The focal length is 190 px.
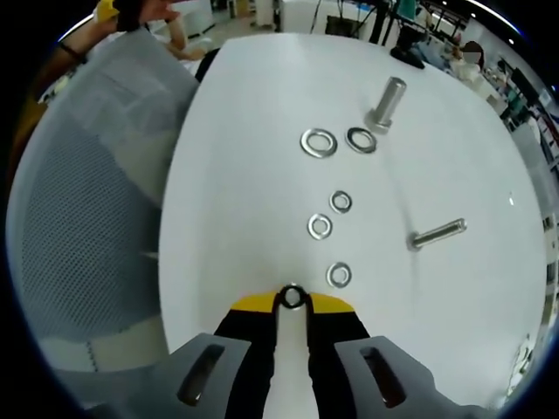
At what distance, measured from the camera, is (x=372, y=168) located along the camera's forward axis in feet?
0.508

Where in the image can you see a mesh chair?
(96,175)

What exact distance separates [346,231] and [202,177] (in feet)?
0.427

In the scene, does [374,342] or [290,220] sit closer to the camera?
[374,342]

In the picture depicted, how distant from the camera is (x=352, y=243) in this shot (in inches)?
5.20

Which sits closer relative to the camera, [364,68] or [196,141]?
[196,141]

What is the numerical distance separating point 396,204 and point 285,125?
0.428 feet

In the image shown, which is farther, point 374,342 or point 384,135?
point 384,135

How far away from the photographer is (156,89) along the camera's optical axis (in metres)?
0.161

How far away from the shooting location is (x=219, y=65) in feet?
0.756

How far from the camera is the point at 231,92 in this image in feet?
0.640

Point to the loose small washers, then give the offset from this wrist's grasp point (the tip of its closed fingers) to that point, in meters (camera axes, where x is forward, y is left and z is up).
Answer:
(340, 275), offset (-0.001, -0.035, 0.017)

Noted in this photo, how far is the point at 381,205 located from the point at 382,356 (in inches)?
4.82

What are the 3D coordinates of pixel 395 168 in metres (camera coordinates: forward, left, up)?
(0.155, -0.107, 0.043)

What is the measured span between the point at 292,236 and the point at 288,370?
0.343 feet

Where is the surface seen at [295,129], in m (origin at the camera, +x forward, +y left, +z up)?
(0.169, -0.009, 0.082)

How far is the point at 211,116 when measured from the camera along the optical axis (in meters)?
0.179

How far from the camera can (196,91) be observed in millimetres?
204

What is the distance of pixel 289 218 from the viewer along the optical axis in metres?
0.139
